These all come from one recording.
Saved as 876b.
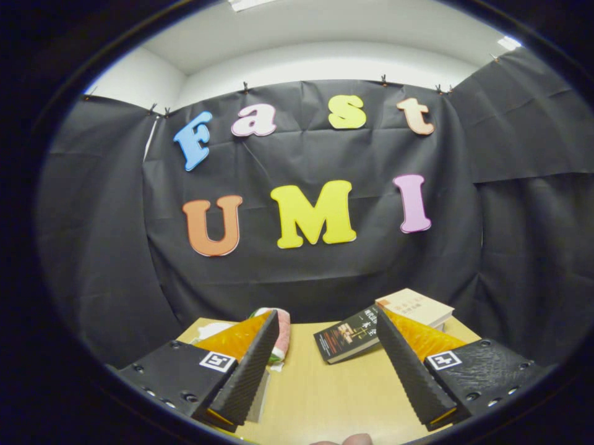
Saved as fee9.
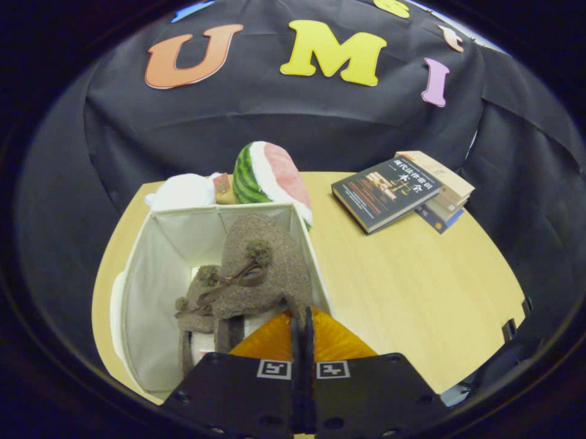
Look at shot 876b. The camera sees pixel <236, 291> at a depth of 0.887 m.
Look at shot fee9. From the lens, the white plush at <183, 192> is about 0.340 m away.
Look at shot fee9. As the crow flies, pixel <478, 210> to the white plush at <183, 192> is 1.253 m.
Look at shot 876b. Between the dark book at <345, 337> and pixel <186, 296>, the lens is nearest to the dark book at <345, 337>.
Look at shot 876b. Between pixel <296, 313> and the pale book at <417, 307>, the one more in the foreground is the pale book at <417, 307>.
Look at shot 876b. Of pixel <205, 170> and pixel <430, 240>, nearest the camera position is pixel <430, 240>.
